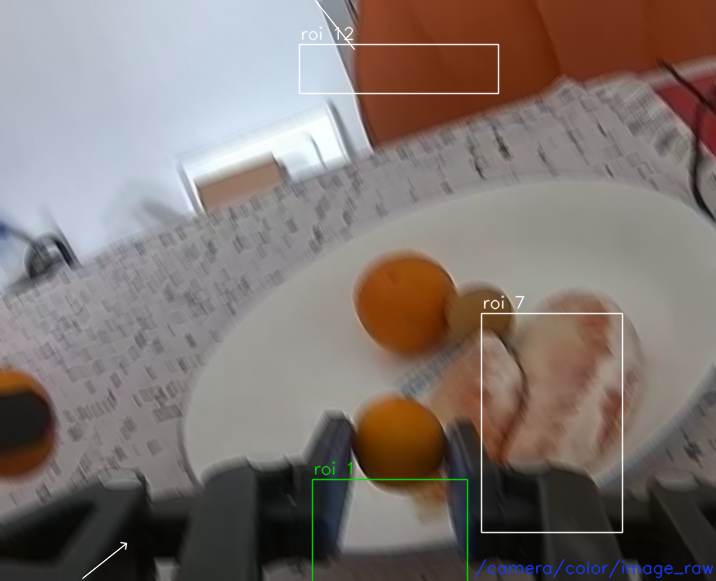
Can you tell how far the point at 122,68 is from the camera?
About 173.9 centimetres
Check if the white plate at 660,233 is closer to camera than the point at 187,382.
Yes
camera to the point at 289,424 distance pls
About 26.6 centimetres
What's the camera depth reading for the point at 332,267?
About 32.3 centimetres
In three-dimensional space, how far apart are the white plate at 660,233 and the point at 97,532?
About 22.6 centimetres
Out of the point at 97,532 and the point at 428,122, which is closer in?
The point at 97,532
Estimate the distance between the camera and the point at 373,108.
About 71.2 centimetres
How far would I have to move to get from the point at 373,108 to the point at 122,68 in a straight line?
About 129.5 centimetres
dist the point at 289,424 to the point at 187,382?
About 10.4 centimetres
